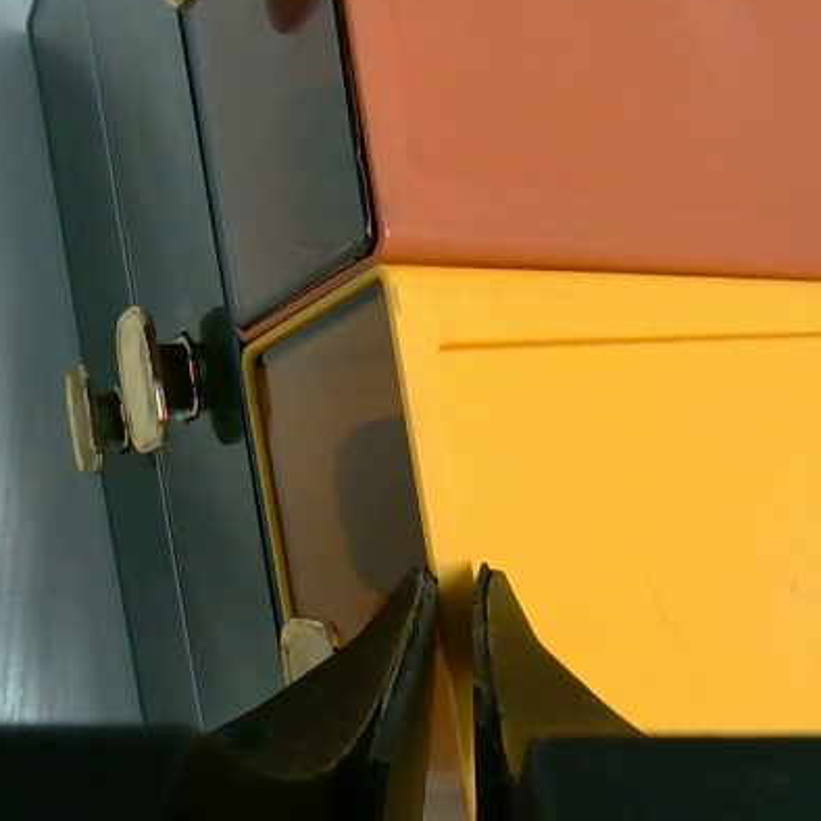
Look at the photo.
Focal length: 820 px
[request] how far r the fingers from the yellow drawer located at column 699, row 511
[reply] roughly 2.5 inches
